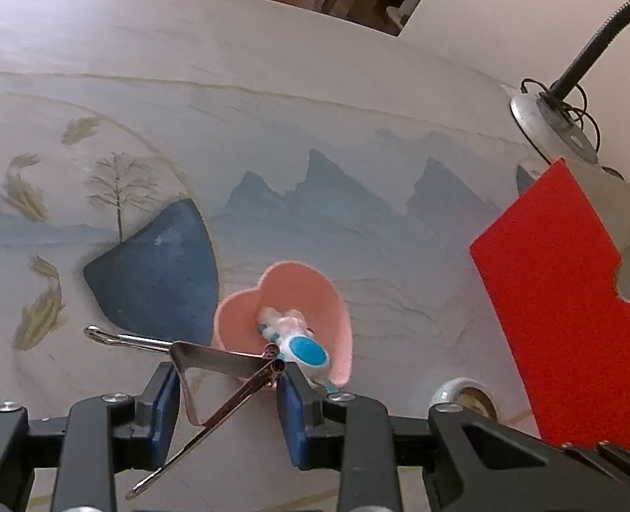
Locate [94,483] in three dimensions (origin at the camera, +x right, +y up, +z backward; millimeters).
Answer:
(-31, -34, -62)

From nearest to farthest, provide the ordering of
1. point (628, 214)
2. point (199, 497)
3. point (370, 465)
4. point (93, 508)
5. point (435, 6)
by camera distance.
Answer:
point (93, 508)
point (370, 465)
point (199, 497)
point (628, 214)
point (435, 6)

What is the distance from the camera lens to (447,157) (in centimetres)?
45.2

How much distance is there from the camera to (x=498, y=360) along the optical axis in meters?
0.324

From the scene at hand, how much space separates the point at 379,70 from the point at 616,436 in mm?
411

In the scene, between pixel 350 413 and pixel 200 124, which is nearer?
pixel 350 413

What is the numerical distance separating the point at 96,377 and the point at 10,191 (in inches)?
4.43

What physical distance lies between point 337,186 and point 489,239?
0.124 metres

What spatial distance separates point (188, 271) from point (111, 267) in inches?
1.60

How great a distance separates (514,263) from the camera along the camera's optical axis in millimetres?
339

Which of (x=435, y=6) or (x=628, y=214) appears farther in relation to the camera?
(x=435, y=6)

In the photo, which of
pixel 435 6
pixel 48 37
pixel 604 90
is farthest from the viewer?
pixel 435 6

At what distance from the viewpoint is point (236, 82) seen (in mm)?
366

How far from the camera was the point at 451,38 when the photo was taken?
41.31 inches

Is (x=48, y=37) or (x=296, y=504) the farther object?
(x=48, y=37)

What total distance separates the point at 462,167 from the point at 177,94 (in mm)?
274

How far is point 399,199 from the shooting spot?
37.2 centimetres

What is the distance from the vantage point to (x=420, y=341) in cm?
29.7

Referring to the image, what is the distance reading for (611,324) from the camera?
0.267 metres

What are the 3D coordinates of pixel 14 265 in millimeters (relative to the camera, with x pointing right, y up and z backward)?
(-140, -5, -201)

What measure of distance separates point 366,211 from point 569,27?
0.772 meters

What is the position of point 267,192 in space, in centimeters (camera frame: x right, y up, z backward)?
(-3.0, 4.0, -30.8)

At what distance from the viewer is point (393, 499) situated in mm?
66
